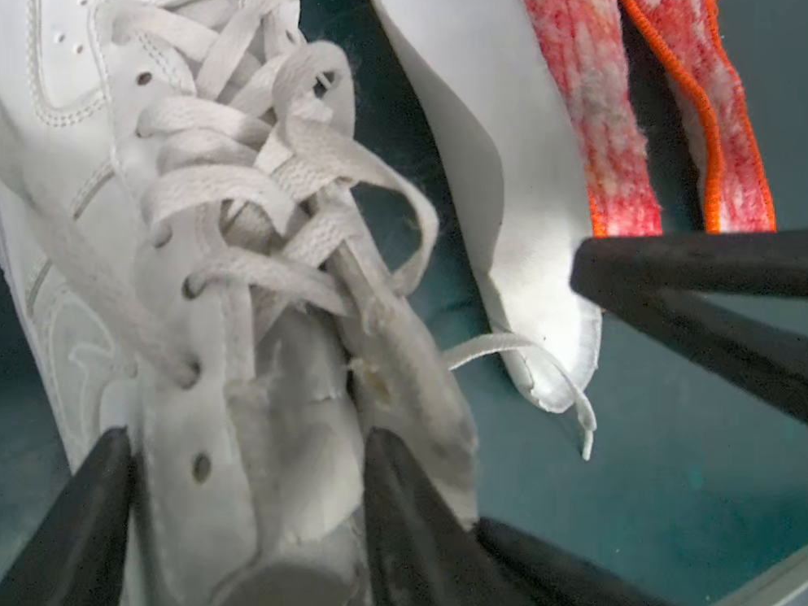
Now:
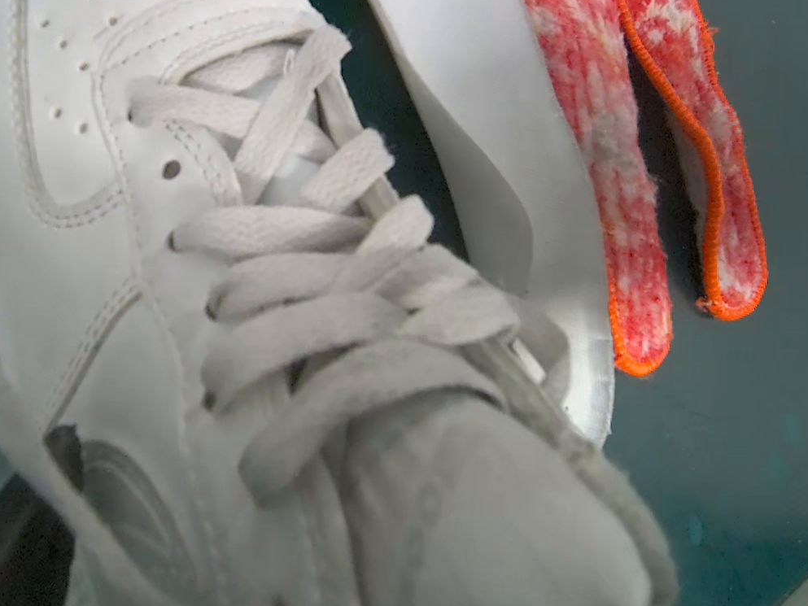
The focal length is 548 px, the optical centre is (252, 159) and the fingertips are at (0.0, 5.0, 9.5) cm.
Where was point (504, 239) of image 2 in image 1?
[483, 180]
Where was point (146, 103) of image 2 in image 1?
[127, 20]
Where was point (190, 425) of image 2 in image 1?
[141, 259]
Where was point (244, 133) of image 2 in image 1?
[204, 56]
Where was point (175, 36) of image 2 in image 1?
out of view
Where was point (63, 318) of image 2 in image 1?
[54, 192]
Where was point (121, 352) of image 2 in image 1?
[96, 216]
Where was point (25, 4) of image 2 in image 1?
out of view
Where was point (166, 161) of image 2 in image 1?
[140, 72]
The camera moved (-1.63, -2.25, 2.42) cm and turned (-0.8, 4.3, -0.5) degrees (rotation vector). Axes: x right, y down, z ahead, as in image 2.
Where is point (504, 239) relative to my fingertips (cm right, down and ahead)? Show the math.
Match in image 1: (483, 180)
Lens distortion: small
With the camera's turn undone = (483, 180) rotated by (0.8, -4.3, 0.5) degrees = (436, 174)
Disparity in x = 436 - 504 = -68 px
Pixels from centre = 436 - 252 = 184 px
Depth = (focal length * move right - pixels from centre * move ahead) / disparity = (548 * (-1.63) - 184 * 2.42) / (-68) = (-893.24 - 445.28) / (-68) = -1338.52 / (-68) = 19.7 cm
Right of the camera ~ 9.1 cm
Down from the camera ~ 2.7 cm
Offset = (right, down, depth) - fingertips = (9.1, 2.7, 19.7) - (0.0, 5.0, 9.5) = (9.1, -2.3, 10.2) cm
Between the fingers? no
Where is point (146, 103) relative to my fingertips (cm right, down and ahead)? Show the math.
Match in image 1: (127, 20)
Lens distortion: small, but non-square pixels can throw off triangulation
Depth ~ 11.1 cm
Right of the camera = (x - centre x) * depth / focal length = (146 - 252) * 11.1 / 548 = -2.1 cm
Down from the camera = (y - centre y) * depth / focal length = (103 - 159) * 11.1 / 548 = -1.1 cm
Offset = (right, down, depth) - fingertips = (-2.1, -1.1, 11.1) - (0.0, 5.0, 9.5) = (-2.1, -6.1, 1.6) cm
Between the fingers? no
